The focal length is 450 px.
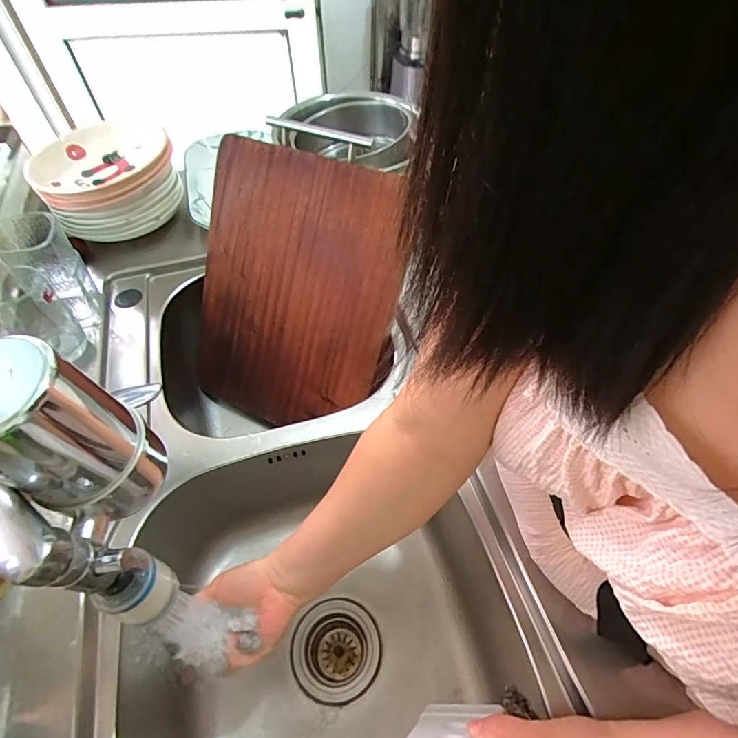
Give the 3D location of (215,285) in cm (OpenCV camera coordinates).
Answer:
(-23.1, -12.6, 67.1)

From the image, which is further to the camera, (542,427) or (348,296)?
(348,296)

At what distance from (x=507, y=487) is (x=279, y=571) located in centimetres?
22.5

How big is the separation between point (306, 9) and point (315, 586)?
1.46 metres

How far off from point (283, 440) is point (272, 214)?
307 millimetres

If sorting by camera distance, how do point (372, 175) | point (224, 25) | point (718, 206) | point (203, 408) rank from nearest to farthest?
point (718, 206), point (372, 175), point (203, 408), point (224, 25)

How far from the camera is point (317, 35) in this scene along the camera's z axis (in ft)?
4.36

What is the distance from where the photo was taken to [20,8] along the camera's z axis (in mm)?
1181

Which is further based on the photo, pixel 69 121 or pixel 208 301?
pixel 69 121

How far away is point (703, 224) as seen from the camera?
17.5 centimetres

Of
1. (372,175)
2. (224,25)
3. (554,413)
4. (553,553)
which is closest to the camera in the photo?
(554,413)

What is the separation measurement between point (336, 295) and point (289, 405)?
0.648 feet

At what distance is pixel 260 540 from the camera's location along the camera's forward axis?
62.0 centimetres

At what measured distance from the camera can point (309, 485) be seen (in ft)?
2.06

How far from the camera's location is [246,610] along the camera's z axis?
42.1 cm

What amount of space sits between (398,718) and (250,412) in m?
0.46

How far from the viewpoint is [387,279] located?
22.35 inches

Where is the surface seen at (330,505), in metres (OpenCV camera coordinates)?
(-0.034, 0.118, 0.385)

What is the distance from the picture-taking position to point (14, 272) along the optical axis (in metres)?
0.52

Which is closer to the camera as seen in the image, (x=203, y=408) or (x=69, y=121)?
(x=203, y=408)

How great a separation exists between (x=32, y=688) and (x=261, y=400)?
0.42 metres

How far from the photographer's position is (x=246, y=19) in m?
1.20

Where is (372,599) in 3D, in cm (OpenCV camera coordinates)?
(0.4, 30.8, 59.5)
